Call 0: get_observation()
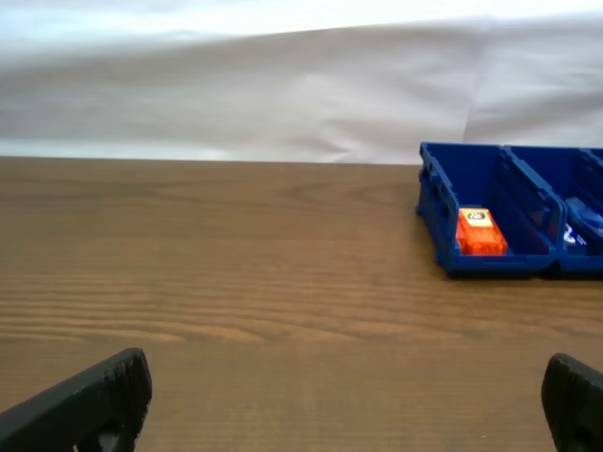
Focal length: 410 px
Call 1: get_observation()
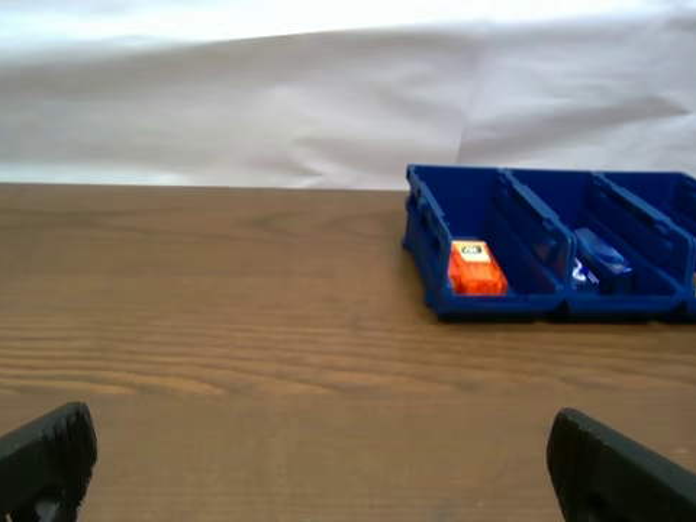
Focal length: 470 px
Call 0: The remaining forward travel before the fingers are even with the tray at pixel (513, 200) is 35 centimeters.
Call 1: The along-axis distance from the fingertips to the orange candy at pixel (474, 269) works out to 29 centimeters.
